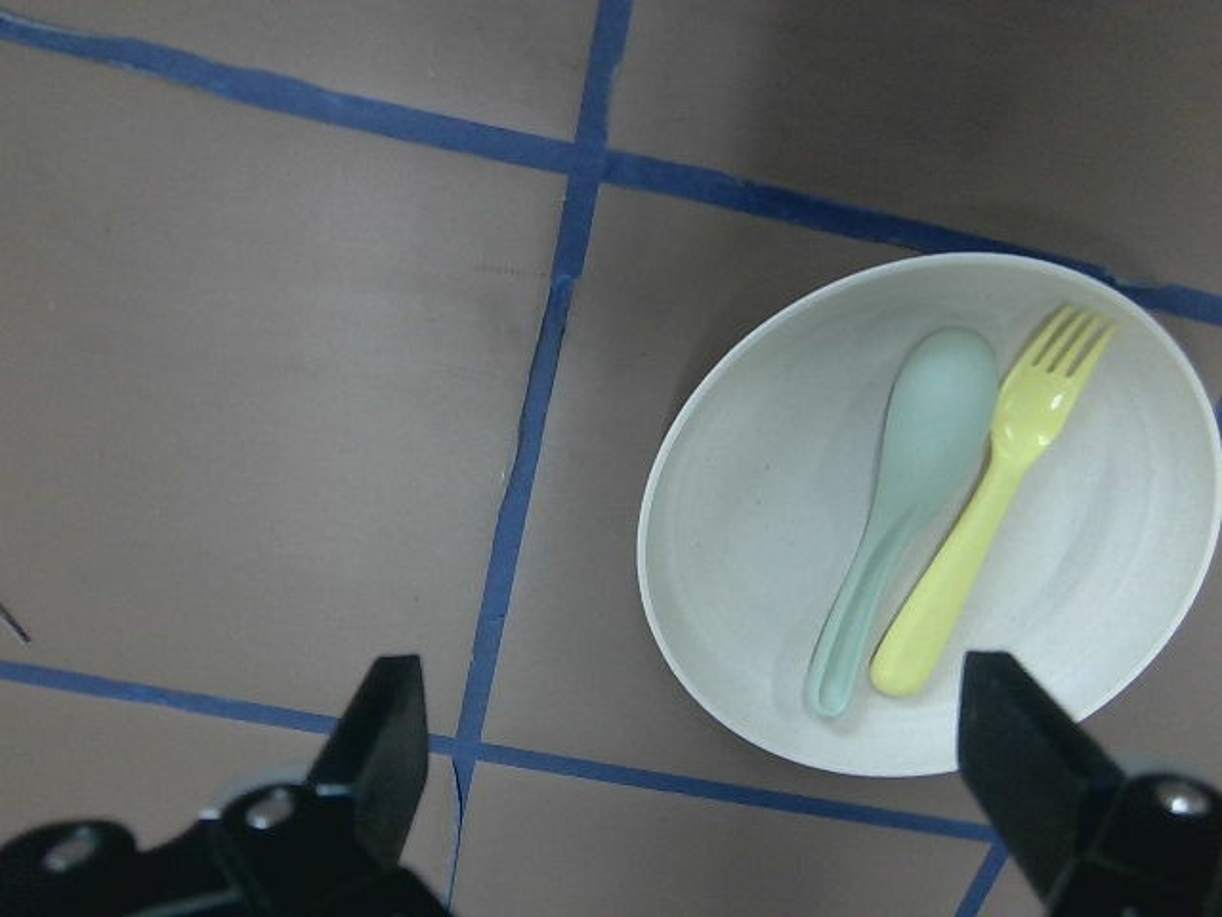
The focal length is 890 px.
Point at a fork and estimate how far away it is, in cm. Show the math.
Location: (1041, 390)
Opposite edges: (880, 691), (1084, 310)
Size in pixels = √((1084 − 880)² + (691 − 310)²) = 432 px
True size ≈ 15.7 cm
Distance from the camera = focal length × true size ÷ size in pixels = 890 × 15.7 ÷ 432 = 32.3 cm
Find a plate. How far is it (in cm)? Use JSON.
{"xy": [760, 478], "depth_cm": 32.2}
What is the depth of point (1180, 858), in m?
0.089
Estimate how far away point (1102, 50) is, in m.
0.270
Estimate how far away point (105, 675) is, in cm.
34.9
